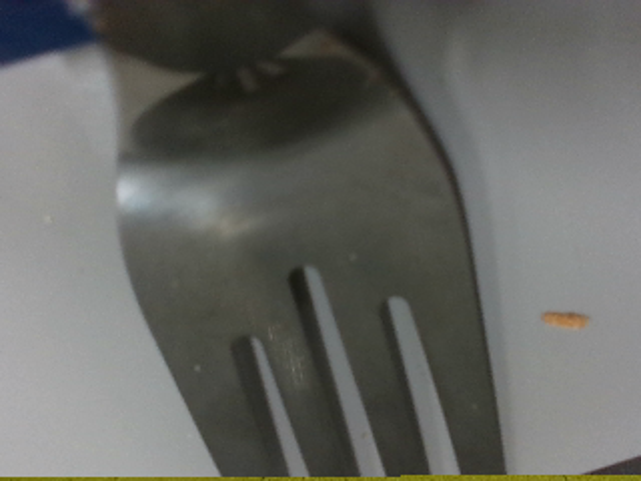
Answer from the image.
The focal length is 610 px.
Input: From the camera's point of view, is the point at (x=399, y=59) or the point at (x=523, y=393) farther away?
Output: the point at (x=523, y=393)
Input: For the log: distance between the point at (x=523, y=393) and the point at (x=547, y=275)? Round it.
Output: 0.02 m
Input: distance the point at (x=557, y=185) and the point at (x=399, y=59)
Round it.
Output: 0.03 m
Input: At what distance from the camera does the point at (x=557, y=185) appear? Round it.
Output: 0.08 m
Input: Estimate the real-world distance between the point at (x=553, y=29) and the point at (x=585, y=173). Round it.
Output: 0.02 m
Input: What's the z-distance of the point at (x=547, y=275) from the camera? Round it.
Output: 0.09 m
